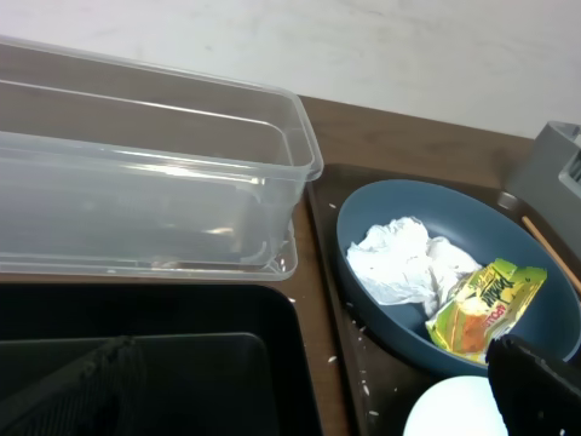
the white tissue at (409, 267) forward distance from tips along the tool axis (cm) ... 20.4
forward gap from the jaw tips along the tool axis to the snack wrapper (cm) ... 19.4
the snack wrapper lateral displacement from the jaws (cm; positive means left) ... -14.9
